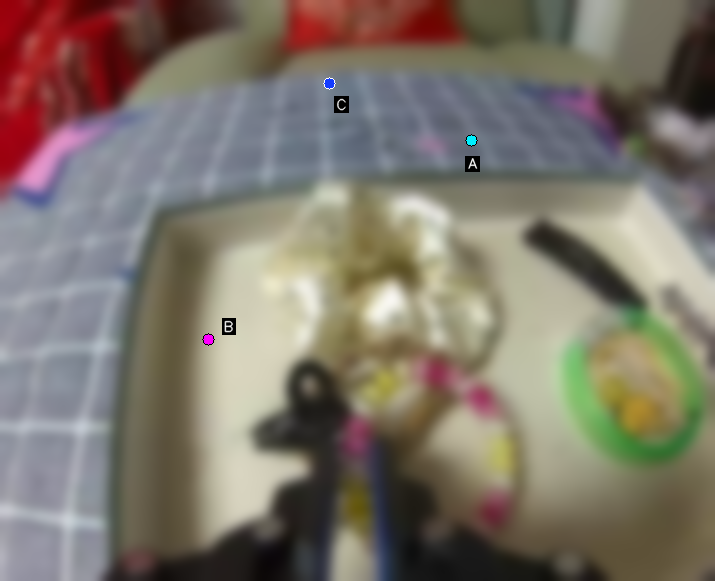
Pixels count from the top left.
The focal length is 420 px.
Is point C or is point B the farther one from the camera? That would be point C.
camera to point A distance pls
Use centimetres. 30.3 centimeters, roughly.
